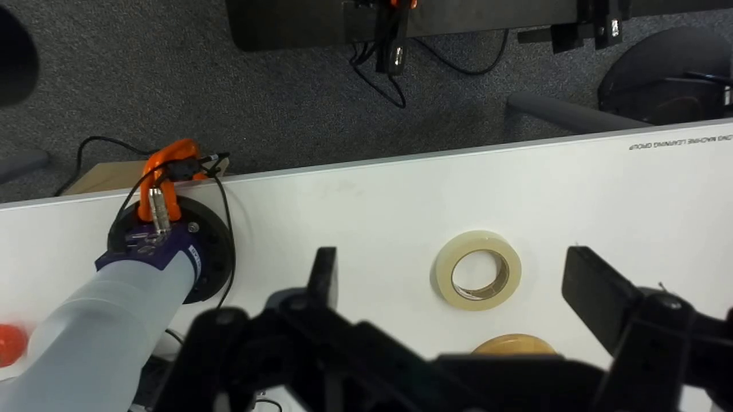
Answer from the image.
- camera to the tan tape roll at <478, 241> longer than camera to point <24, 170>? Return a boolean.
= false
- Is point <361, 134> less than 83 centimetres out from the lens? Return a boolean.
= false
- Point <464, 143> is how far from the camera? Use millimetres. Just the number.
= 1407
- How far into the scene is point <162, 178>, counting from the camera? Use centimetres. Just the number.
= 51.6
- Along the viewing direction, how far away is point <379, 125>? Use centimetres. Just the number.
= 137.1
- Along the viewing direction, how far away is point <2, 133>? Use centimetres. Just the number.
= 132.5
